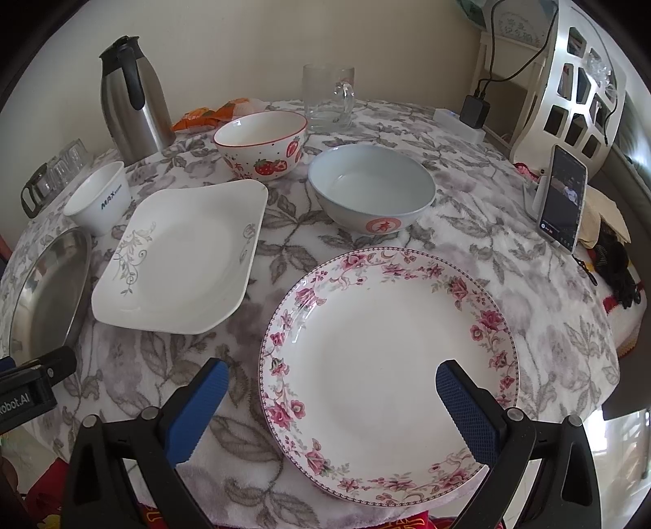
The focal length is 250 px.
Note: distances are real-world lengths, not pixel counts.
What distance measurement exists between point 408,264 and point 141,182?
1.337 feet

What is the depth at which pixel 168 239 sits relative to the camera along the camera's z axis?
8.67 inches

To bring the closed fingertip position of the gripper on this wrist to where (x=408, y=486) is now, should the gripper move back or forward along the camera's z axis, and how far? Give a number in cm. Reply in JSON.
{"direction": "back", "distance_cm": 2.0}

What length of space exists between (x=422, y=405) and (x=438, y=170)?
0.30m

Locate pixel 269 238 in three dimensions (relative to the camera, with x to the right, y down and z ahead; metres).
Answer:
(-0.056, -0.044, 0.223)

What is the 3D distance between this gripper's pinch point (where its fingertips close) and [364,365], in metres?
0.04

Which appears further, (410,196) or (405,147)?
(405,147)

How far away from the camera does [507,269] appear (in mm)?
216

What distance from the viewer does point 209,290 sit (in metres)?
0.19

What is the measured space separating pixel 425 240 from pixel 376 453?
0.19 metres

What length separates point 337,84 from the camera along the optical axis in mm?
277

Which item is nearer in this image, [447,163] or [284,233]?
[284,233]

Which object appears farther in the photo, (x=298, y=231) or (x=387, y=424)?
(x=298, y=231)

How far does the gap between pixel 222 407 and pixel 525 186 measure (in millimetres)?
519

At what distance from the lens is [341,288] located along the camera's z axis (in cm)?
18.7

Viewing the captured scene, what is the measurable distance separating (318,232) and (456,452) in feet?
0.70

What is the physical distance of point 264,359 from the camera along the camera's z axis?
14.1 cm

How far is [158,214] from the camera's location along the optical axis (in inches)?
8.86

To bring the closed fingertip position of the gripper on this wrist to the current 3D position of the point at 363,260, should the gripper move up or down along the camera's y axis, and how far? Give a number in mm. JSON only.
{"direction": "up", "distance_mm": 57}

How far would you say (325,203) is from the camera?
0.608 ft

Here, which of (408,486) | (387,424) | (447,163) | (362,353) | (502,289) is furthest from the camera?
(447,163)

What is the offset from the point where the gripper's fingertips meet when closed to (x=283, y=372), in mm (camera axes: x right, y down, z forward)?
(-31, 18, 22)

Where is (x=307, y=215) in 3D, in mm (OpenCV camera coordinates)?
(-23, -71, 242)

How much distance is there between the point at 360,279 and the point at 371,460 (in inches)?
5.17

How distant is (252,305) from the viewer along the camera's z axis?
188 millimetres

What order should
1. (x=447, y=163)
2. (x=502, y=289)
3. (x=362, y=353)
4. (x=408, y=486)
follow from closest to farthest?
(x=408, y=486), (x=362, y=353), (x=502, y=289), (x=447, y=163)

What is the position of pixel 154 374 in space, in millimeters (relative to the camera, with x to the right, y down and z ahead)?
(-140, 69, 154)
